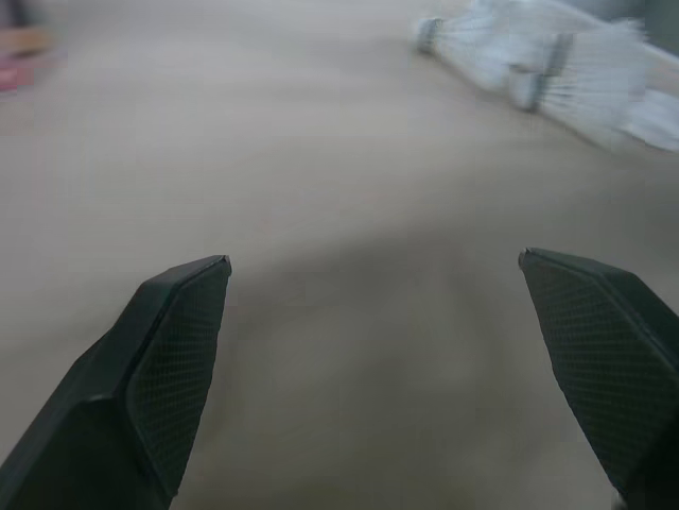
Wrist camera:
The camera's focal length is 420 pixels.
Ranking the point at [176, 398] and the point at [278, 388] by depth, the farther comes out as the point at [278, 388].
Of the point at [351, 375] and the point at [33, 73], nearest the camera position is the point at [351, 375].
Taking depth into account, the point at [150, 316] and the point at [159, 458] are 22 millimeters apart.
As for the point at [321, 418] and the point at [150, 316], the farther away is the point at [321, 418].
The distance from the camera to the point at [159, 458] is 62 millimeters.
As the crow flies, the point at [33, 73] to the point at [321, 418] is 193 millimeters.
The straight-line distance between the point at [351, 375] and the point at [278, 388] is 21 millimeters.
